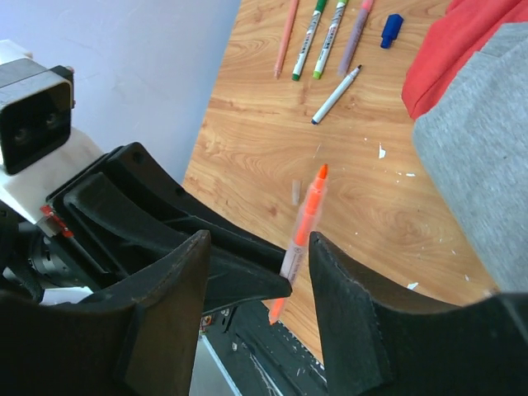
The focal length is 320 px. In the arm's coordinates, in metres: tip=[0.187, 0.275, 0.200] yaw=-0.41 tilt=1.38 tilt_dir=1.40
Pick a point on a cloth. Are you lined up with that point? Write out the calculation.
Cloth: pixel (472, 21)
Going straight down, the gripper lands at: (436, 277)
Gap right in the image ≈ 0.085 m
Gap up in the image ≈ 0.182 m
Image right, in the arm's axes = (cos(yaw), sin(yaw)) = (cos(-0.41), sin(-0.41)) = (0.917, -0.399)
Image up, in the arm's axes = (-sin(yaw), cos(yaw)) = (0.399, 0.917)
Move = gap right * image right + gap up * image up = 0.085 * (0.917, -0.399) + 0.182 * (0.399, 0.917) = (0.151, 0.133) m
Goal = tip + move = (0.187, 0.275) + (0.151, 0.133) = (0.338, 0.408) m
Distance to move = sqrt(0.151^2 + 0.133^2) = 0.201 m
Lined up (within 0.02 m)? 0.201 >= 0.02, so no
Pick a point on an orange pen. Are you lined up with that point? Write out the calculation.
Orange pen: pixel (308, 216)
Going straight down, the gripper lands at: (436, 277)
Gap right in the image ≈ 0.021 m (measured parallel to the ground, though from here the point appears left of the landing spot)
Gap up in the image ≈ 0.009 m
Image right, in the arm's axes = (cos(yaw), sin(yaw)) = (cos(-0.41), sin(-0.41)) = (0.917, -0.399)
Image up, in the arm's axes = (-sin(yaw), cos(yaw)) = (0.399, 0.917)
Move = gap right * image right + gap up * image up = 0.021 * (0.917, -0.399) + 0.009 * (0.399, 0.917) = (0.023, 0.000) m
Goal = tip + move = (0.187, 0.275) + (0.023, 0.000) = (0.210, 0.275) m
Distance to move = sqrt(0.023^2 + 0.000^2) = 0.023 m
Lined up (within 0.02 m)? 0.023 >= 0.02, so no
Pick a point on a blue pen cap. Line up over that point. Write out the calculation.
Blue pen cap: pixel (394, 20)
Going straight down, the gripper lands at: (436, 277)
Gap right in the image ≈ 0.020 m (measured parallel to the ground, though from here the point appears left of the landing spot)
Gap up in the image ≈ 0.262 m
Image right, in the arm's axes = (cos(yaw), sin(yaw)) = (cos(-0.41), sin(-0.41)) = (0.917, -0.399)
Image up, in the arm's axes = (-sin(yaw), cos(yaw)) = (0.399, 0.917)
Move = gap right * image right + gap up * image up = 0.020 * (0.917, -0.399) + 0.262 * (0.399, 0.917) = (0.123, 0.232) m
Goal = tip + move = (0.187, 0.275) + (0.123, 0.232) = (0.310, 0.507) m
Distance to move = sqrt(0.123^2 + 0.232^2) = 0.263 m
Lined up already (within 0.02 m)? 0.263 >= 0.02, so no
